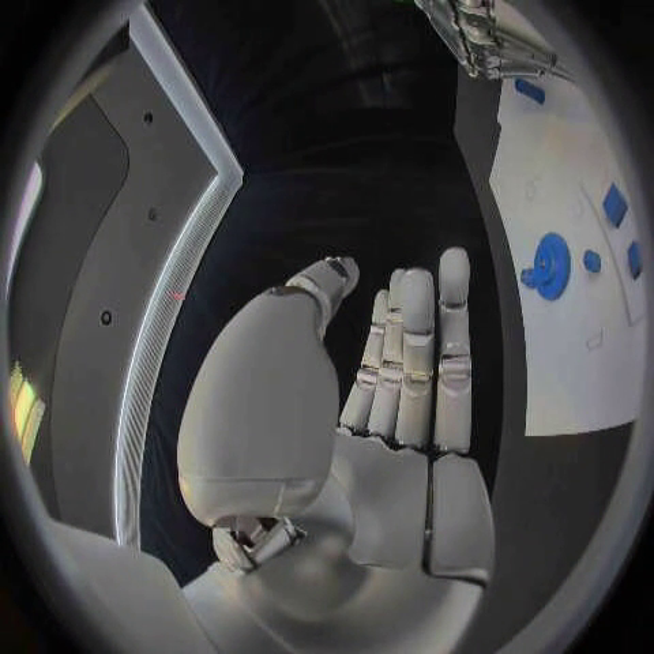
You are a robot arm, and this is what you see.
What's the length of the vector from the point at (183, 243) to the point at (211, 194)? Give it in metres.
roughly 0.41 m
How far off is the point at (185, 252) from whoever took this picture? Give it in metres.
roughly 1.12 m
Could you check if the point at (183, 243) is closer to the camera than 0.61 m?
no
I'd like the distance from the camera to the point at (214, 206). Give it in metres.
roughly 1.25 m
